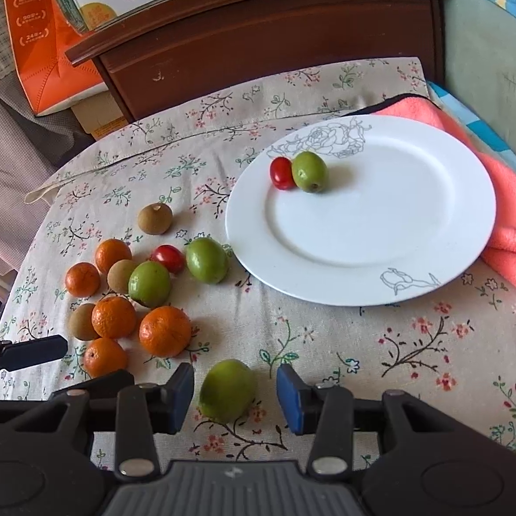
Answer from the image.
Say which is nearer to the lens: the green fruit @ column 228, row 390 or the white plate @ column 404, row 213. Reply in plain English. In the depth comparison of the green fruit @ column 228, row 390 and the white plate @ column 404, row 213, the closer one is the green fruit.
is the green fruit @ column 228, row 390 thinner than 4.6 centimeters across yes
How long would a straight line from the white plate @ column 404, row 213 to the green fruit @ column 228, row 390 be? [centimetres] Reply in plain English. Taking depth into account, the white plate @ column 404, row 213 and the green fruit @ column 228, row 390 are 16.3 centimeters apart.
